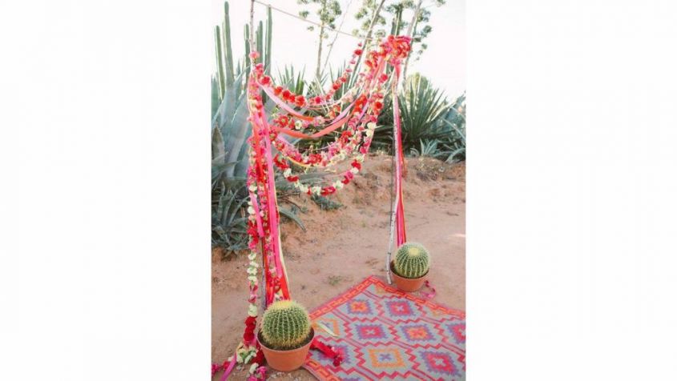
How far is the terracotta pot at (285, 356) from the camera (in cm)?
162.9
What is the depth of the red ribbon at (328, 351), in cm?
173.8
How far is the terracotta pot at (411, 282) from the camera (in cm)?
227.3
